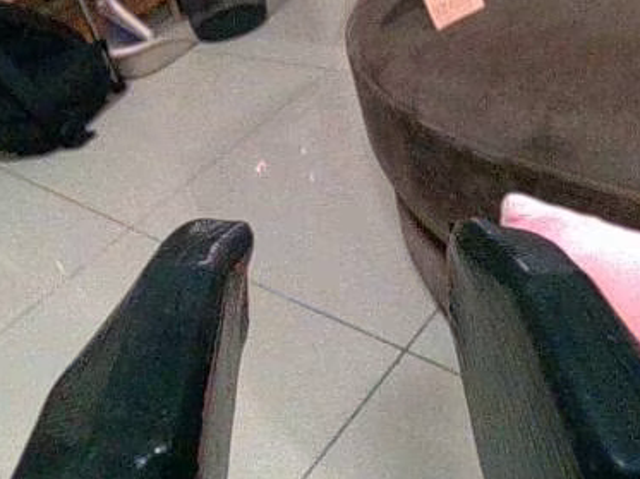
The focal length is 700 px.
<question>Give me the depth of pixel column 587, row 212.</question>
<answer>19 inches.</answer>
<question>Find the distance between pixel column 23, row 323 and the camera.</question>
<answer>41 inches.</answer>
<question>How far away does pixel column 474, row 191 sit from the point where this was shot?</question>
<answer>22 inches.</answer>
<question>Camera distance of pixel column 615, row 102?</question>
<answer>18 inches.</answer>
<question>distance camera pixel column 361, row 424</question>
<answer>30 inches.</answer>
